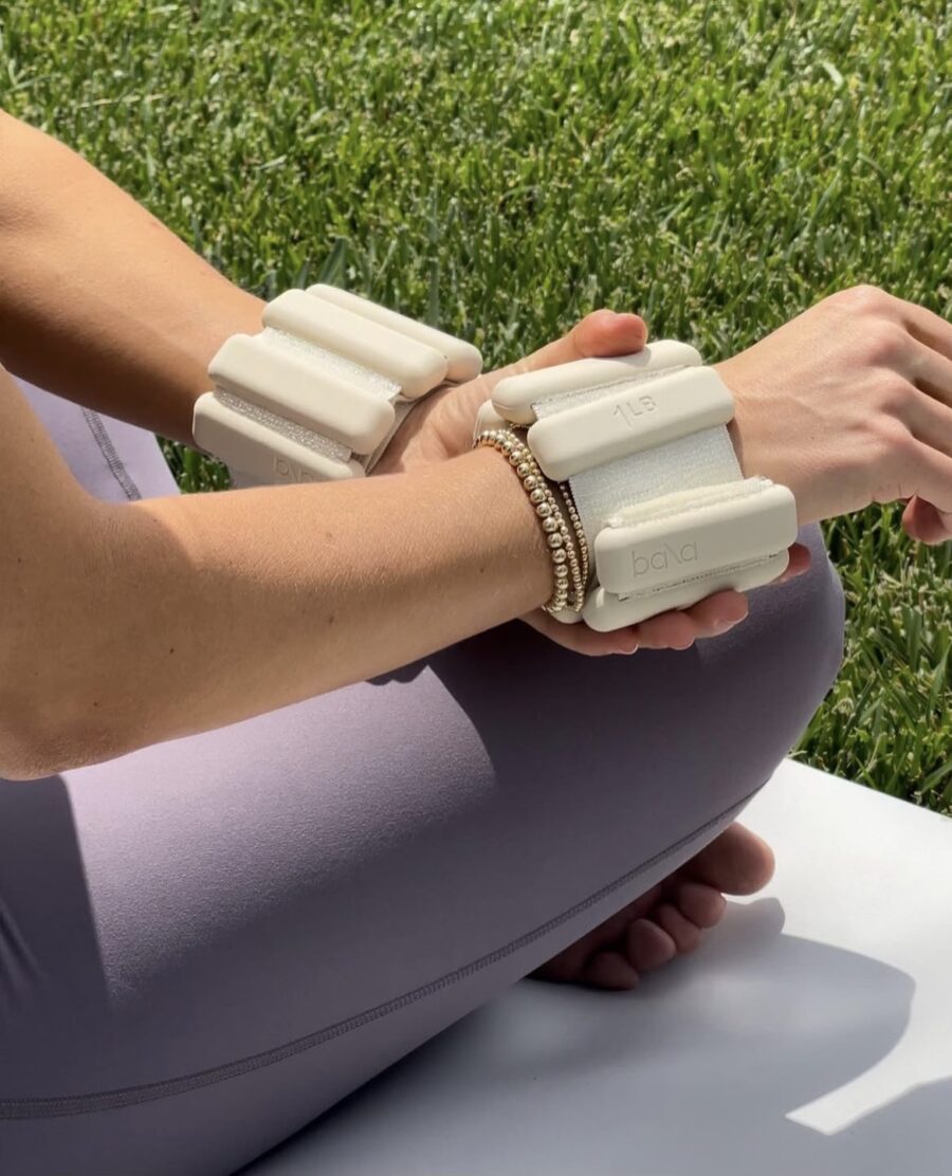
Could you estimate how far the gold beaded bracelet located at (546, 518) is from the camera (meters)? 0.846 metres.
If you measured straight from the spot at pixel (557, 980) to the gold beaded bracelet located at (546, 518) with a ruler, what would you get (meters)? 0.219 metres.
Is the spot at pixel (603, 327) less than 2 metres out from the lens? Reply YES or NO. YES.
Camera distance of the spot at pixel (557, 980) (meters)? 0.984 metres.
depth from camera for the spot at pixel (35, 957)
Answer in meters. 0.805 metres.
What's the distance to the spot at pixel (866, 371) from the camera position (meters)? 0.911 metres.
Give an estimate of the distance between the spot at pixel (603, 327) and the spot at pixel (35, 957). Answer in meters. 0.287 metres.
